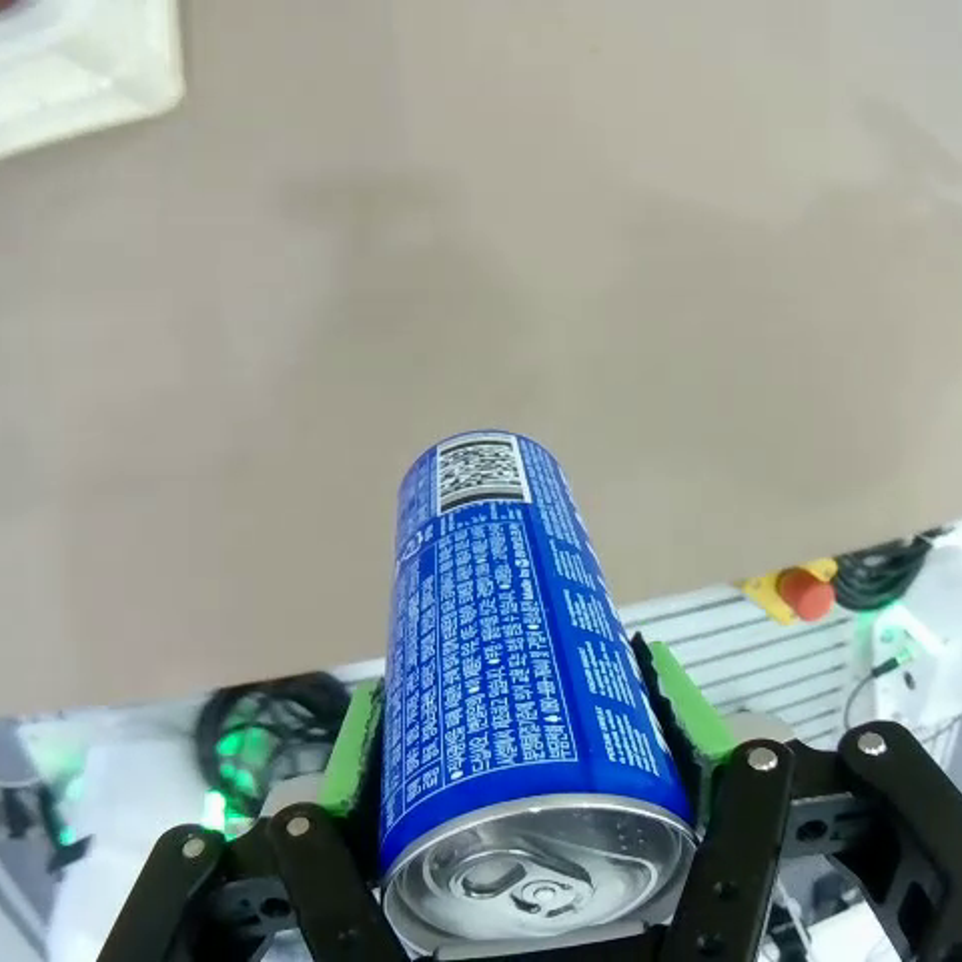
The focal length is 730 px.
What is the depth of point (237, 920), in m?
0.102
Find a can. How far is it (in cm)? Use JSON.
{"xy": [512, 642], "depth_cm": 13.2}
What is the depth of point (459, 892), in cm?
10.4
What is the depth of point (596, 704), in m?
0.118
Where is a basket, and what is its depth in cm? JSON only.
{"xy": [7, 77], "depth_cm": 29.1}
